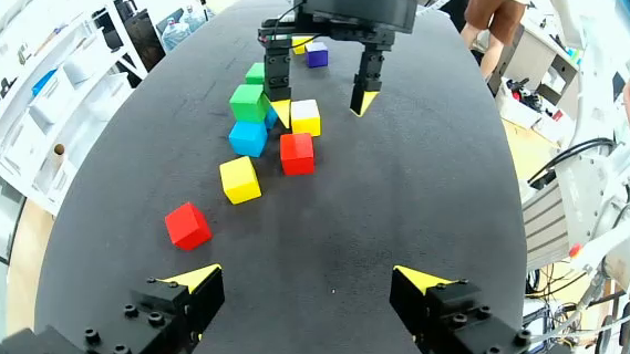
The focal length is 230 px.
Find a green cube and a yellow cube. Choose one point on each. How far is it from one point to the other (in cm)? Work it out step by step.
Green cube: at (249, 104), depth: about 21.5 cm
Yellow cube: at (240, 184), depth: about 20.4 cm
Gap in the image plane: about 7.8 cm
Depth gap = 21.5 - 20.4 = 1.1 cm
Distance = sqrt(gap in the image plane^2 + depth gap^2) = sqrt(7.8^2 + 1.1^2) = 7.9 cm
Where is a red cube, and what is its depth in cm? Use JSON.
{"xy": [188, 229], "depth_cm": 18.5}
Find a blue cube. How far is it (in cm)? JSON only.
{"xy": [247, 137], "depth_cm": 22.8}
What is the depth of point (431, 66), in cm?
33.1
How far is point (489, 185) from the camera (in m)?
0.22
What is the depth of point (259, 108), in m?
0.22
